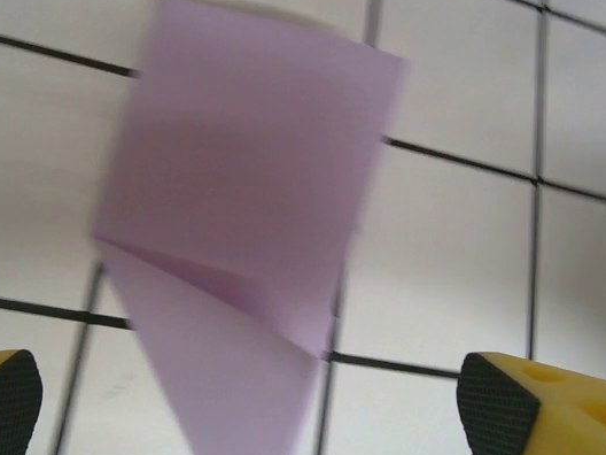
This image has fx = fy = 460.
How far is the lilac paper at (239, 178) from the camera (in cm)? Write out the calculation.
Actual size: about 17.2 cm
Edge pixels: (174, 408), (284, 23)
Size in pixels = sqrt((284 - 174)^2 + (408 - 23)^2) = 400 px
Depth = focal length * actual size / size in pixels = 460 * 17.2 / 400 = 19.8 cm
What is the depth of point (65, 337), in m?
0.168
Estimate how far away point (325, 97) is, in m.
0.209
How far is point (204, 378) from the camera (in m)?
0.177
